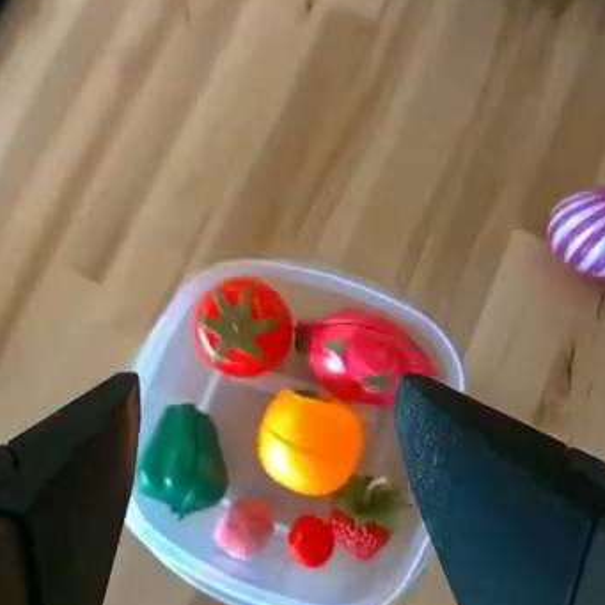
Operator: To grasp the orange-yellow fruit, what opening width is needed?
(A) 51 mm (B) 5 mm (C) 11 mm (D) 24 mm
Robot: A
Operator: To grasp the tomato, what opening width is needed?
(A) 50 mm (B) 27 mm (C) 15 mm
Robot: A
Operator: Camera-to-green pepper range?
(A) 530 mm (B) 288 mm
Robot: B
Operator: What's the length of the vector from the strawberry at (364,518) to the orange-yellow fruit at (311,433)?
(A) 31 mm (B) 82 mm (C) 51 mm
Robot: C
